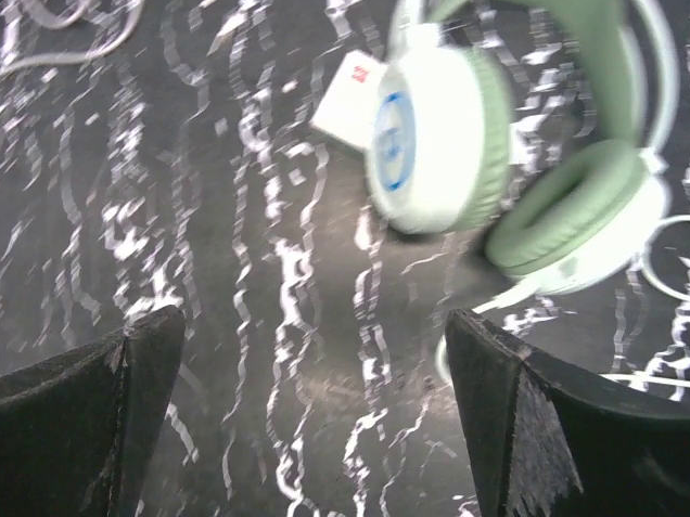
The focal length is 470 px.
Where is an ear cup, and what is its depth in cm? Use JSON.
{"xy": [577, 197], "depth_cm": 24.6}
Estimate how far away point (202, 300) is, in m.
0.358
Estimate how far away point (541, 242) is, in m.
0.259
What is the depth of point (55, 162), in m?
0.363
